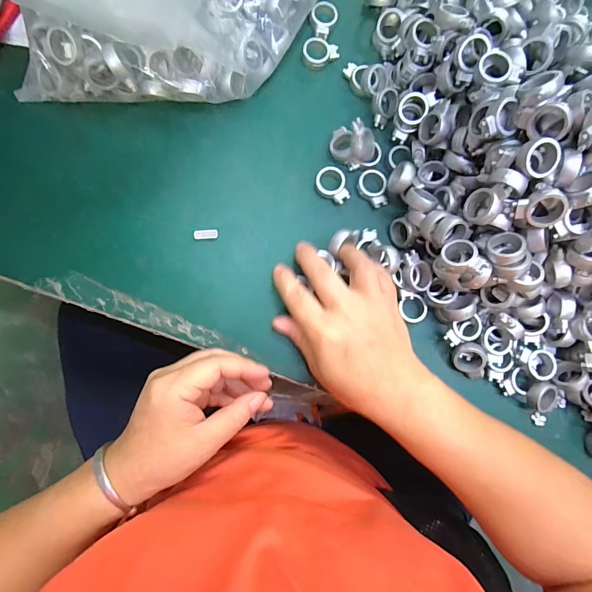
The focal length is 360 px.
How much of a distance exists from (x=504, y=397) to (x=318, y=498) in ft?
0.605

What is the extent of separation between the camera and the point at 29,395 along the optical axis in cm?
99.8

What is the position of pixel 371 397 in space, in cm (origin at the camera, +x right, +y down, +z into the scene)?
(5.4, 7.2, 25.8)

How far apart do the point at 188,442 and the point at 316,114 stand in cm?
29.8

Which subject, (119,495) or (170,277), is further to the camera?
(170,277)

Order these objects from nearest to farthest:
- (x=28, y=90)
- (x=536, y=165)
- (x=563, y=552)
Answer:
(x=563, y=552), (x=536, y=165), (x=28, y=90)

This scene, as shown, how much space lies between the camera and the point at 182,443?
24.0 centimetres

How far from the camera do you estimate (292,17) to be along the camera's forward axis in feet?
1.103

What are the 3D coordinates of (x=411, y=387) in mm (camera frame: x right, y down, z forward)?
(82, 65, 257)

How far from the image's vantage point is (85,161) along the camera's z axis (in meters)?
0.313

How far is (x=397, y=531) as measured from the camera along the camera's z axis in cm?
24.8

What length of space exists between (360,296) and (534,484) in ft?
0.552

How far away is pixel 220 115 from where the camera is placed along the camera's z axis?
0.324m

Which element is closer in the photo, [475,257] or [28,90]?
[475,257]

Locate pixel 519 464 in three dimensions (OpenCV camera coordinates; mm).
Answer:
(151, 114, 245)

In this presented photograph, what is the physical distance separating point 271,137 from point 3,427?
1117 millimetres

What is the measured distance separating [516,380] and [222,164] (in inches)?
12.90

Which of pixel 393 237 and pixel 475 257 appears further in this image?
pixel 393 237

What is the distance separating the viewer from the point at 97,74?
0.288 metres

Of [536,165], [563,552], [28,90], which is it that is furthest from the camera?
[28,90]

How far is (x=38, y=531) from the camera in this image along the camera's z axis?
22.8 cm

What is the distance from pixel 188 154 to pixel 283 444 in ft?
0.964

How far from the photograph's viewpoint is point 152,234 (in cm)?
31.0
